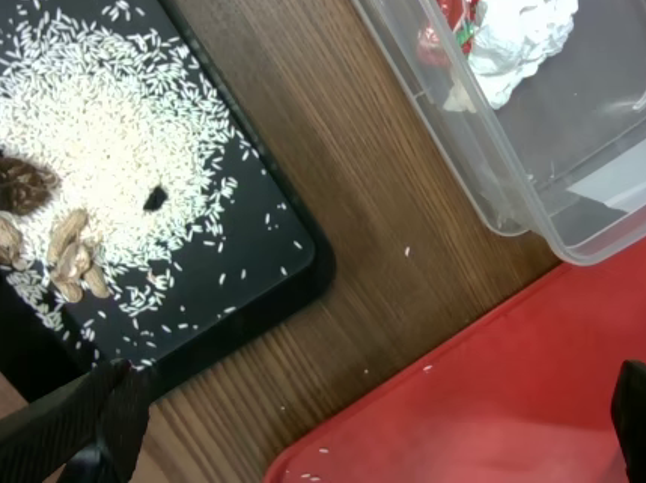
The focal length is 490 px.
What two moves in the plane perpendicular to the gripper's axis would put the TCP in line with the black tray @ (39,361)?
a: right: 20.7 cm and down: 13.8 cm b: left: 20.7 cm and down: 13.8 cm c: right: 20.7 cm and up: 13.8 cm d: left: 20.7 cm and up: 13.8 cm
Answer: b
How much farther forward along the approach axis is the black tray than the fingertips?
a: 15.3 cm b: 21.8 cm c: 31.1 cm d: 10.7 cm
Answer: a
